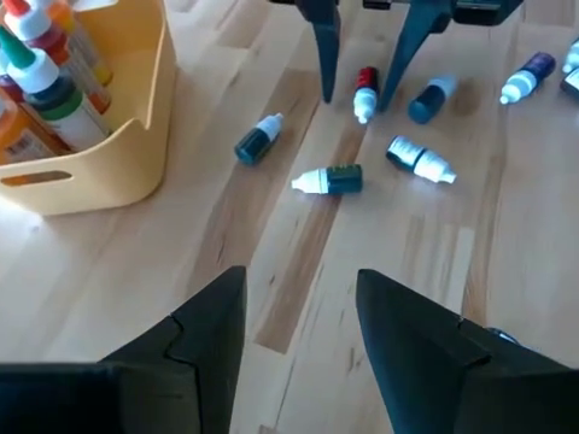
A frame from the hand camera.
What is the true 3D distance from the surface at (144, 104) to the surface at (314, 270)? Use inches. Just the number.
8.9
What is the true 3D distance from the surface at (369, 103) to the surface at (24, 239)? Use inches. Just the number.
11.5
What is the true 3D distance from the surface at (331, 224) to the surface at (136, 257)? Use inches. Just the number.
5.6
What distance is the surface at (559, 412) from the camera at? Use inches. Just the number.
1.8
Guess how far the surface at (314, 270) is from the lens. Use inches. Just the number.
10.3
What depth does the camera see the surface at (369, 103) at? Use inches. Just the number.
12.1
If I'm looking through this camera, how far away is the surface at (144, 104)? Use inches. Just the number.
13.9
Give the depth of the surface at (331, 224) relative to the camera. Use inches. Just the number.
10.8
